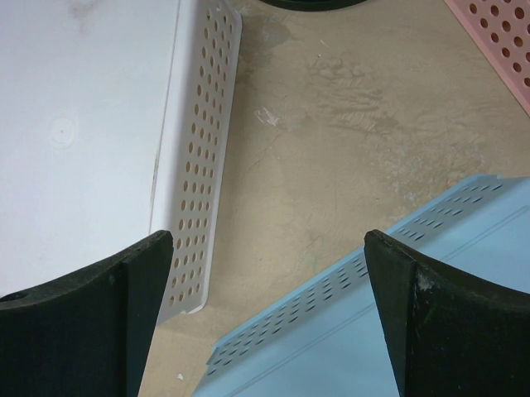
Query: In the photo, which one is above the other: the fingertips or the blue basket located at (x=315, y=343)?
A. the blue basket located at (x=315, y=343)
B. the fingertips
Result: B.
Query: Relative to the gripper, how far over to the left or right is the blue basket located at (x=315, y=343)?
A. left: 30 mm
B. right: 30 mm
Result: B.
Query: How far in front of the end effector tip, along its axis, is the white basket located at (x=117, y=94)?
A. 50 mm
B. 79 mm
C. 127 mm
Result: C.
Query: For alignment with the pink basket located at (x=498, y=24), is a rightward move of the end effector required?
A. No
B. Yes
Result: B.
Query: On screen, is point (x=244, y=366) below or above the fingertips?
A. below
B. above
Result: A.
